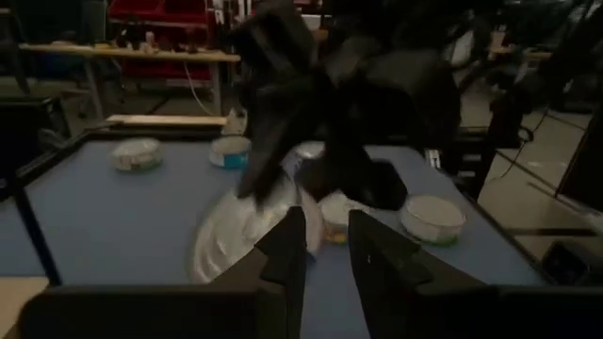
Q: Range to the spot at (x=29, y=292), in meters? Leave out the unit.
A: 0.256
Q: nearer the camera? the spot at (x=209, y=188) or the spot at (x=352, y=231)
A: spot at (x=352, y=231)
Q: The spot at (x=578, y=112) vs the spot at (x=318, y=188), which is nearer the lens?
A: spot at (x=318, y=188)
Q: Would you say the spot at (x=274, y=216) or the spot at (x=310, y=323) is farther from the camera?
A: spot at (x=310, y=323)
